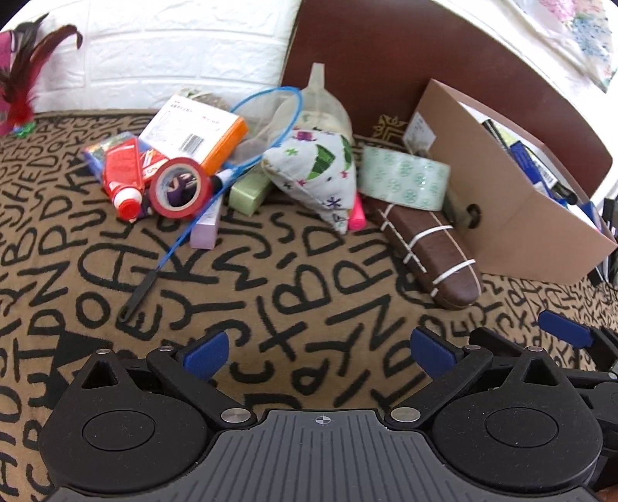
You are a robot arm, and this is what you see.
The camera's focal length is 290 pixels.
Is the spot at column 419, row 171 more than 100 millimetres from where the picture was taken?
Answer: yes
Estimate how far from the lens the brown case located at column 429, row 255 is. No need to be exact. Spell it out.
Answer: two hundred twenty-eight millimetres
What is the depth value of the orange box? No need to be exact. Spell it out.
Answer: two hundred thirty-five millimetres
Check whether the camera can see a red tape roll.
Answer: yes
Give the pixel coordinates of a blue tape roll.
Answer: no blue tape roll in this image
